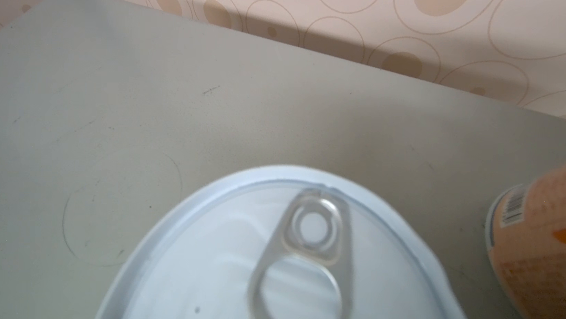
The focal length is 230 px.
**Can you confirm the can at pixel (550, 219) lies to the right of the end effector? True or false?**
True.

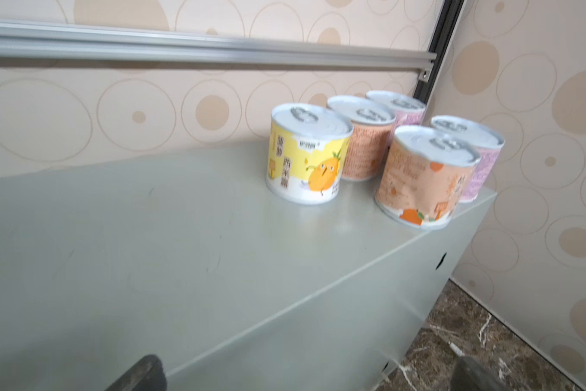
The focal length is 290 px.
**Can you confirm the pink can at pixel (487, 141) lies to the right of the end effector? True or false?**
True.

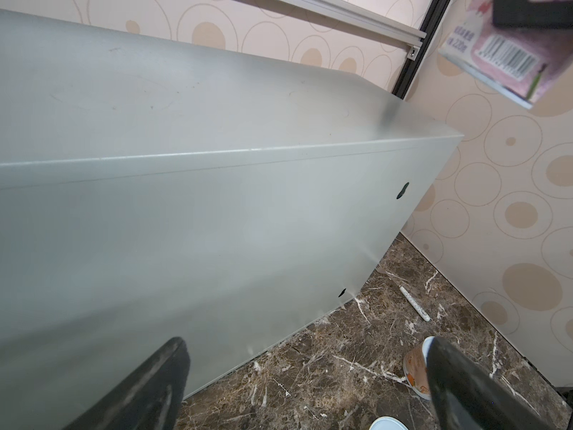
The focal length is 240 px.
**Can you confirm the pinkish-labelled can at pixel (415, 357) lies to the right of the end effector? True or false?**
True.

